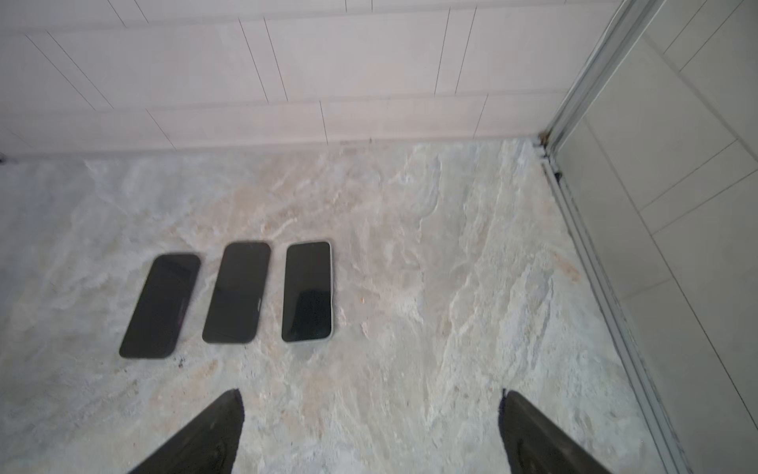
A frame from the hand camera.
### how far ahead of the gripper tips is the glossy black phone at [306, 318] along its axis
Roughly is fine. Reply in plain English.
24 centimeters or so.

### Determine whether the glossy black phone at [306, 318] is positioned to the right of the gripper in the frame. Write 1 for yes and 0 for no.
0

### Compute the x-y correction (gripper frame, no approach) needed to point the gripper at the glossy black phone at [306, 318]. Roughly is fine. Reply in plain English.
You'd move 8 centimeters left and 16 centimeters down.

